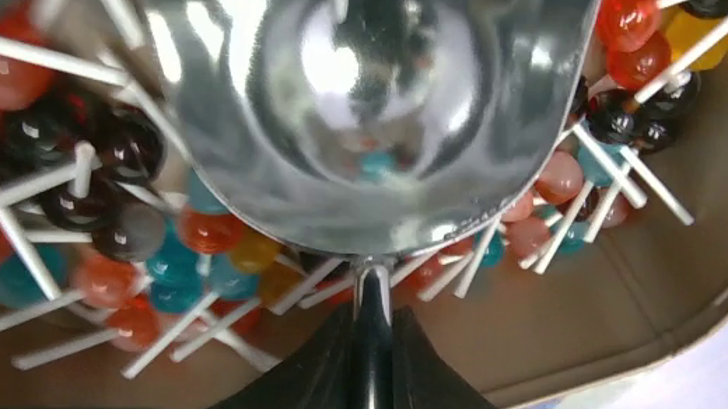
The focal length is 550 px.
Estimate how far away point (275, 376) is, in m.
0.09
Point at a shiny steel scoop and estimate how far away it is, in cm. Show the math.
Position in the image: (377, 132)
Edges: (167, 84), (574, 84)
Size in the image = 574 − 167 = 407 px
Real size ≈ 7.0 cm
Distance from the camera = focal length × real size ÷ size in the image = 550 × 7.0 ÷ 407 = 9.5 cm
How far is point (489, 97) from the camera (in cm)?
9.8
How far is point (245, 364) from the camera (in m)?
0.16
